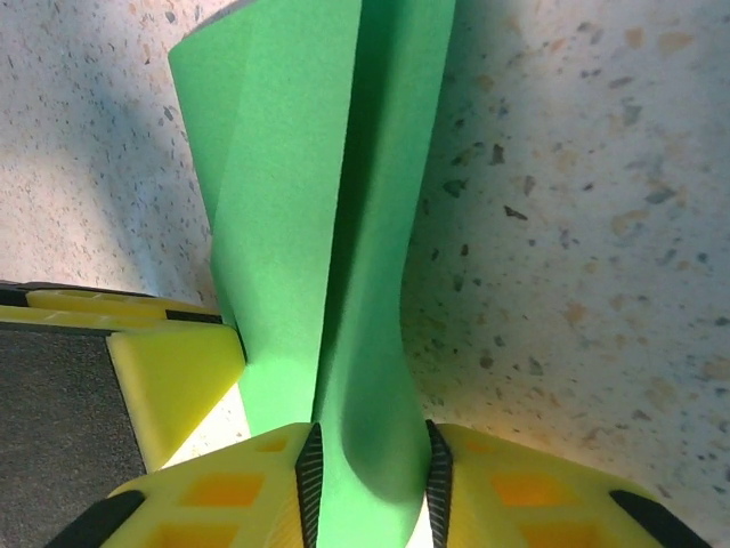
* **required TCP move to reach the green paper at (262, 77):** 2 centimeters to the left, 7 centimeters up, 3 centimeters forward
